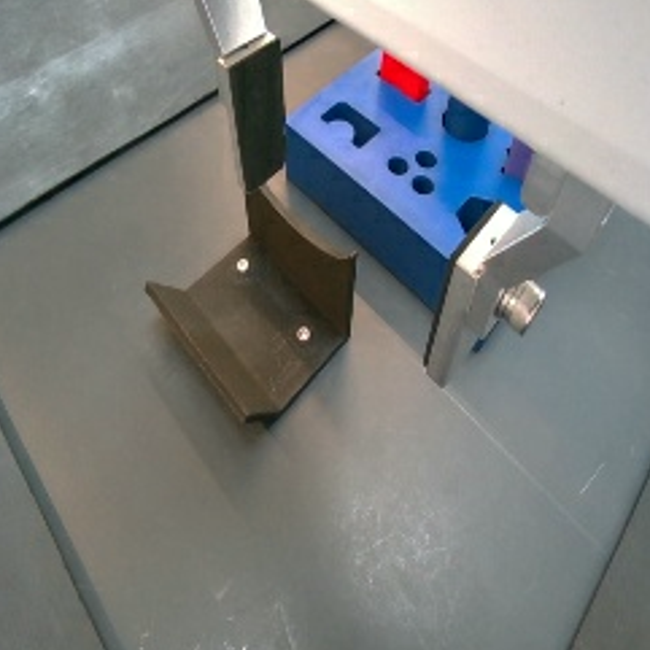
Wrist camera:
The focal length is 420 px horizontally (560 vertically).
Estimate the distance from the camera to the board @ <395, 217>. Use inches. Roughly is fine. Answer in JSON.
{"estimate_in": 13}

Estimate the distance from the camera to the dark fixture @ <257, 325>. Use inches. Roughly is fine. Answer in JSON.
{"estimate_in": 13}

Estimate the distance from the camera to the point at <144, 354>. Use inches. Roughly is fine. Answer in JSON.
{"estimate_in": 13}

Estimate the distance from the camera to the point at <378, 360>. Use inches. Roughly is fine. Answer in JSON.
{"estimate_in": 13}

Estimate the distance from the camera to the point at <389, 71>. Use inches. Roughly is fine. Answer in JSON.
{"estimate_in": 16}

Estimate the distance from the camera to the point at <489, 190>. Use inches. Roughly is fine. Answer in JSON.
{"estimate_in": 14}

closest to cam between the point at <52, 543> and the point at <28, 349>? Answer in JSON.
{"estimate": "point at <52, 543>"}

